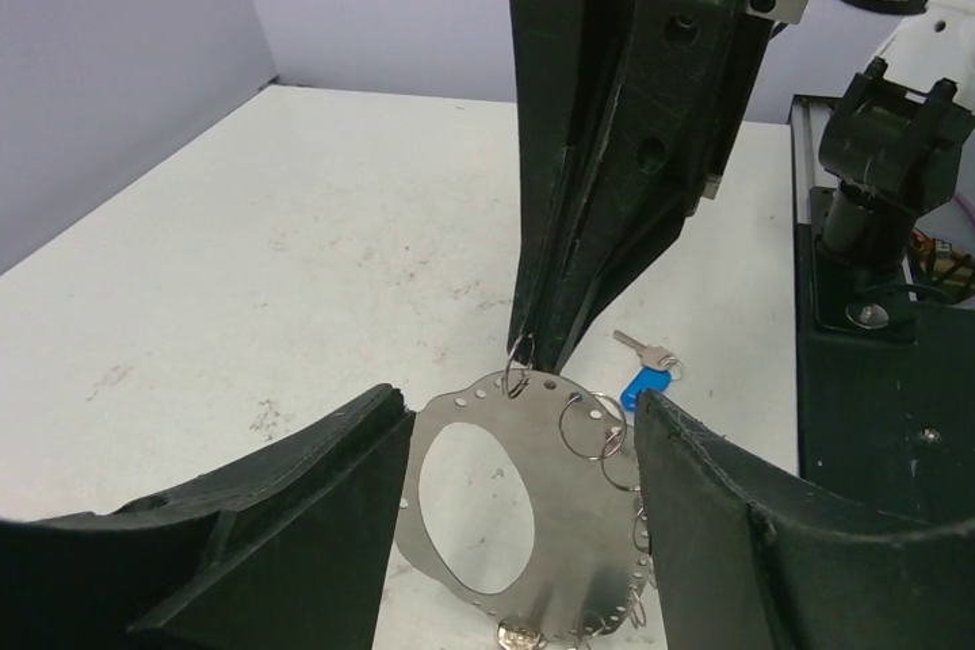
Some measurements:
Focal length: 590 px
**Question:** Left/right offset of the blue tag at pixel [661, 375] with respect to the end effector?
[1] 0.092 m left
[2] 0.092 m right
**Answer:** 2

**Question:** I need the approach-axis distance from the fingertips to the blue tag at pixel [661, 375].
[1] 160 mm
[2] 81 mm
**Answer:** 1

